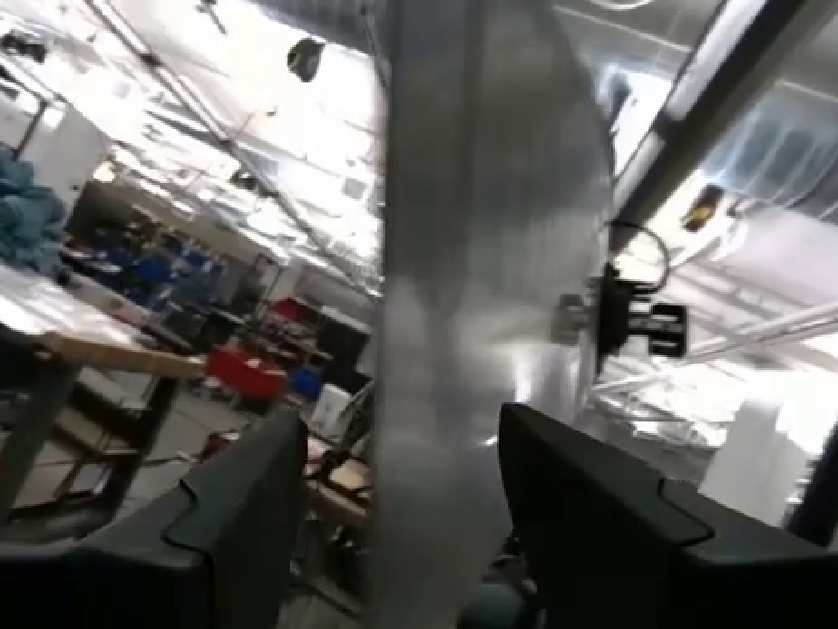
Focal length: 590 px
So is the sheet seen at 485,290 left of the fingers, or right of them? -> Right
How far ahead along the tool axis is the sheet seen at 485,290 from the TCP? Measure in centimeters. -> 1.3 centimeters
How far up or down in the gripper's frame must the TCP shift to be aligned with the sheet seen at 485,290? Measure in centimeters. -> Up by 2.4 centimeters
